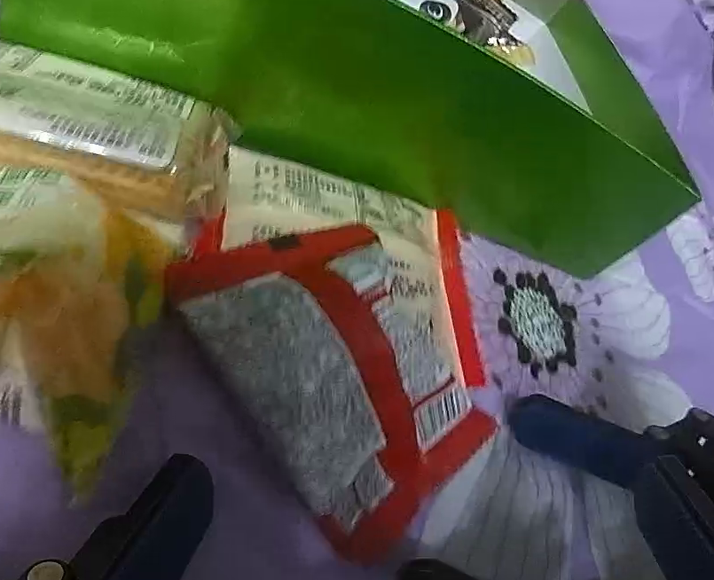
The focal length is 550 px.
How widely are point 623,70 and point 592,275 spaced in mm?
118

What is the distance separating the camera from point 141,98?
134 mm

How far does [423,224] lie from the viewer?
0.629ft

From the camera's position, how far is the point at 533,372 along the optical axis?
19.2 centimetres

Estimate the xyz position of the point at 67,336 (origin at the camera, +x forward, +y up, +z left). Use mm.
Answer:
(87, -8, 51)

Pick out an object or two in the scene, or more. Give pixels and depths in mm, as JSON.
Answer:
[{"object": "green box", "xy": [342, 91], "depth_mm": 157}]

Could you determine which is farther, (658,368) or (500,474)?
(658,368)

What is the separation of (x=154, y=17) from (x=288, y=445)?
11.9 cm

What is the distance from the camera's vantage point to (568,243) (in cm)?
22.1

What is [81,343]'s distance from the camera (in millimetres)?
89

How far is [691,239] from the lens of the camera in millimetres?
369

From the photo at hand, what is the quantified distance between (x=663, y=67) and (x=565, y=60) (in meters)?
0.358

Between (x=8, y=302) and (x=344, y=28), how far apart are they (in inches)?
4.30

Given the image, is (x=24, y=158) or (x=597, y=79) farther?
(x=597, y=79)

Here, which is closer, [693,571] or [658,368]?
[693,571]

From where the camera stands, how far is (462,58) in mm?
147

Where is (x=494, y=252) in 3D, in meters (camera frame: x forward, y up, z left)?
(0.218, 0.016, -0.056)

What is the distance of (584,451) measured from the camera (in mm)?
155
